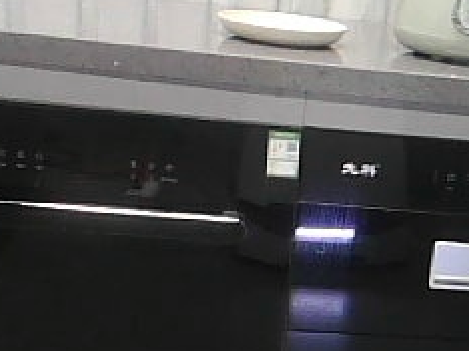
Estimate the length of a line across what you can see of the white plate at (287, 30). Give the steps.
Real size ≈ 18.3 cm
Edge pixels: (218, 21), (341, 37)
Size in the image = √((341 − 218)² + (37 − 21)²) = 124 px
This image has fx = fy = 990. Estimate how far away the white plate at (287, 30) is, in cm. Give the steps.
Distance = focal length × real size / size in the image = 990 × 18.3 / 124 = 146.1 cm
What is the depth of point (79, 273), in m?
1.433
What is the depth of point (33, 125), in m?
1.351
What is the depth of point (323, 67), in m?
1.358
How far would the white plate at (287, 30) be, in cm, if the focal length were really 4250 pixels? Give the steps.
Distance = focal length × real size / size in the image = 4250 × 18.3 / 124 = 627.2 cm
